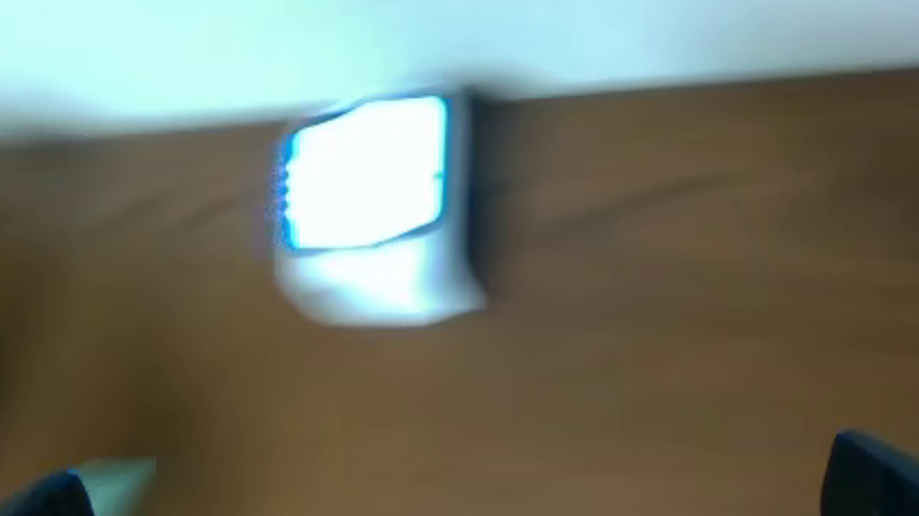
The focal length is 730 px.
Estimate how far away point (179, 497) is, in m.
0.476
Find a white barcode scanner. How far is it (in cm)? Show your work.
Position in the image: (370, 246)
Edges: (278, 220), (465, 206)
Size in the image = sqrt((465 - 278)**2 + (220 - 206)**2) = 188 px
True size ~ 11.3 cm
Depth = focal length * true size / size in the image = 730 * 11.3 / 188 = 43.9 cm
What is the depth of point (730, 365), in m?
0.365
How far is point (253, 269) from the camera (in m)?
0.532
